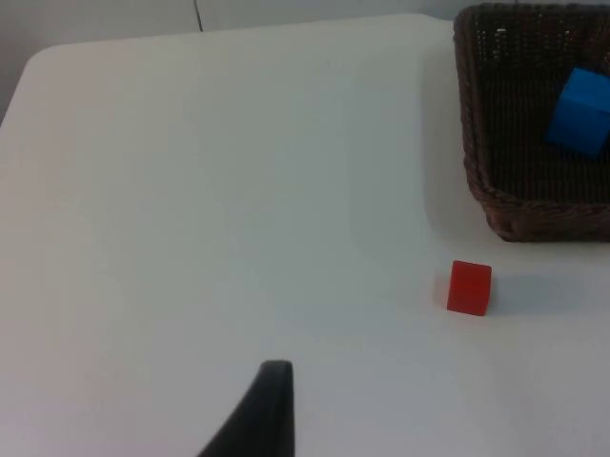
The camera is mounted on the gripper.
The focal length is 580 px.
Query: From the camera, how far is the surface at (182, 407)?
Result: Roughly 42.1 centimetres.
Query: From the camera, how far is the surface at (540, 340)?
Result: Roughly 43.9 centimetres.
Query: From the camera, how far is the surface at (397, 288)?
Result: Roughly 47.5 centimetres.
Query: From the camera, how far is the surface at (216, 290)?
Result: Roughly 48.3 centimetres.
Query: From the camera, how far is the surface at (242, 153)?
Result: Roughly 58.7 centimetres.
